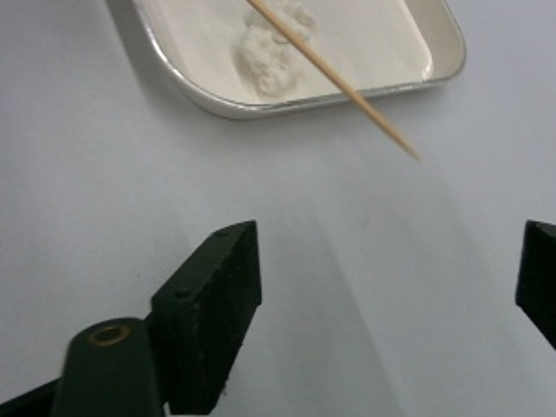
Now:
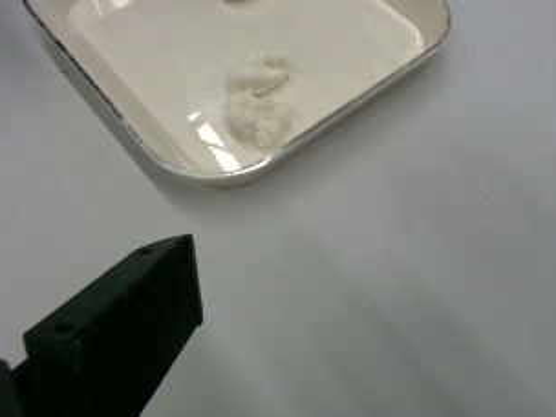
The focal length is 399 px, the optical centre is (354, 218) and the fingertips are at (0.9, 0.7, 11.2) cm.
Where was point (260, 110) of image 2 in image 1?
[276, 57]
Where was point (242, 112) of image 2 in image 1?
[259, 50]
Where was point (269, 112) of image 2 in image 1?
[285, 63]
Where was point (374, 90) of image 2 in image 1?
[382, 90]
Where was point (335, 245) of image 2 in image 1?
[298, 214]
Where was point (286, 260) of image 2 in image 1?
[247, 209]
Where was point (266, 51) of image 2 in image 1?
[299, 4]
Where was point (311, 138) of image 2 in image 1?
[313, 106]
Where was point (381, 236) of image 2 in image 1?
[341, 223]
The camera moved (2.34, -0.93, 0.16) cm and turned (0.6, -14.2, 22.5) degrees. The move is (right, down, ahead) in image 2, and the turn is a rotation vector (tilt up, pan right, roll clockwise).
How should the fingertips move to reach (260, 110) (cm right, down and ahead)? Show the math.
Match in image 1: (276, 57)
Lens distortion: small
With the camera's turn undone = (276, 57) rotated by (-0.6, 14.2, -22.5) degrees = (321, 89)
Disparity in x = 321 - 260 = 61 px
Pixels from centre = 321 - 354 = -33 px
Depth = (focal length * move right - pixels from centre * move ahead) / disparity = (399 * 2.34 - (-33) * 0.16) / 61 = (933.66 - (-5.28)) / 61 = 938.94 / 61 = 15.4 cm
Right of the camera = (x - centre x) * depth / focal length = (260 - 354) * 15.4 / 399 = -3.6 cm
Down from the camera = (y - centre y) * depth / focal length = (110 - 218) * 15.4 / 399 = -4.2 cm
Offset = (right, down, depth) - fingertips = (-3.6, -4.2, 15.4) - (0.9, 0.7, 11.2) = (-4.5, -4.9, 4.2) cm
If I closed now, would that point be between the fingertips? no
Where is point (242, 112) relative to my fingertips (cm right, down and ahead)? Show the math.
Match in image 1: (259, 50)
Lens distortion: small
With the camera's turn undone = (259, 50) rotated by (-0.6, 14.2, -22.5) degrees = (304, 90)
Disparity in x = 304 - 242 = 62 px
Pixels from centre = 304 - 354 = -50 px
Depth = (focal length * move right - pixels from centre * move ahead) / disparity = (399 * 2.34 - (-50) * 0.16) / 62 = (933.66 - (-8)) / 62 = 941.66 / 62 = 15.2 cm
Right of the camera = (x - centre x) * depth / focal length = (242 - 354) * 15.2 / 399 = -4.3 cm
Down from the camera = (y - centre y) * depth / focal length = (112 - 218) * 15.2 / 399 = -4.0 cm
Offset = (right, down, depth) - fingertips = (-4.3, -4.0, 15.2) - (0.9, 0.7, 11.2) = (-5.2, -4.7, 4.0) cm
If I closed now, would that point be between the fingertips? no
